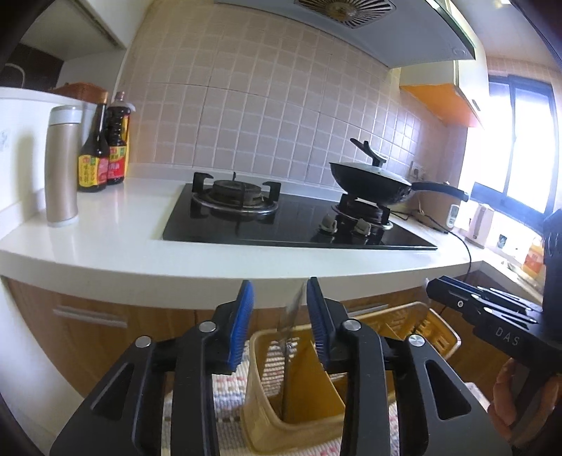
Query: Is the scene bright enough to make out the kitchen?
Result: Yes, the kitchen is well lit, with bright light coming through the window on the right.
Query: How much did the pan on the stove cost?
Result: I can't tell what the pan cost from a photo.
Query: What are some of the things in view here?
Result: Gas hob, lidded pan, bottles, tumbler, beige container, cabinets, window
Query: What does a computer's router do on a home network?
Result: Directs traffic between devices and the internet
Query: What is the distance between the lidded wok at (369, 178) and the thin metal utensil at (286, 351), measured point to point? Reply in plain English.
Result: A string stretched from the lidded wok at (369, 178) to the thin metal utensil at (286, 351) would measure 53.7 centimetres.
Query: Depth reading at the thin metal utensil at (286, 351)? Reply in plain English.
Result: Judging by eye, the thin metal utensil at (286, 351) is 14.5 centimetres from the camera.
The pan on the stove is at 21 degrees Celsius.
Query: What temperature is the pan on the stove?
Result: 21 degrees Celsius
